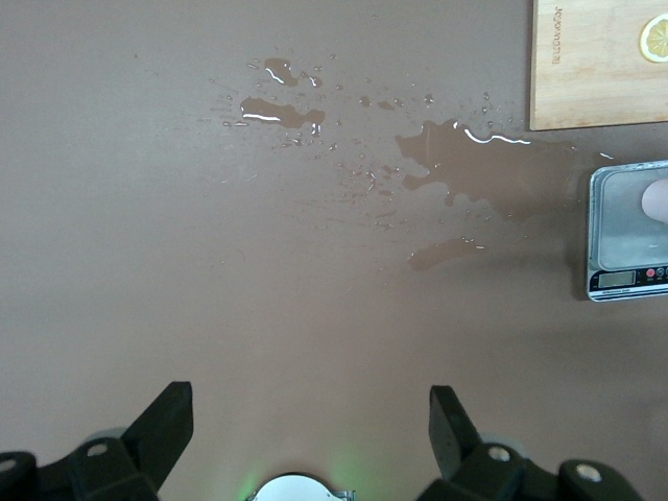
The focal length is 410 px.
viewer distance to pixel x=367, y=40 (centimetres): 55
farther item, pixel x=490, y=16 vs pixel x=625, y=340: pixel x=625, y=340
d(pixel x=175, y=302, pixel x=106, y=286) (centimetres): 11
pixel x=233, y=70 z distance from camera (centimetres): 56
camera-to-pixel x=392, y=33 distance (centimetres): 55
